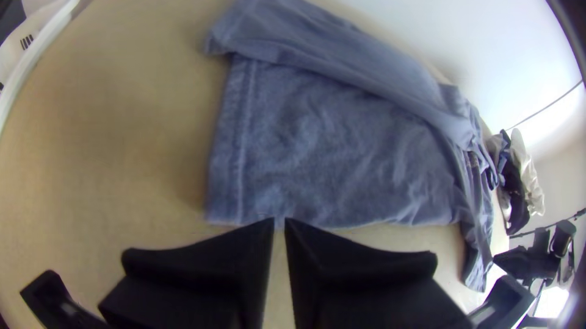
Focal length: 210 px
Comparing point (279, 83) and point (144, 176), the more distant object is point (279, 83).
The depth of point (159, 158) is 12.6 cm.
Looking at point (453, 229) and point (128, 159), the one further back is point (453, 229).
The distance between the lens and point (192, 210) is 12.4 cm.
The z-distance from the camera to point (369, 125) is 19.4 cm.
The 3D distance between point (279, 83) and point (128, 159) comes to 13.6 cm.
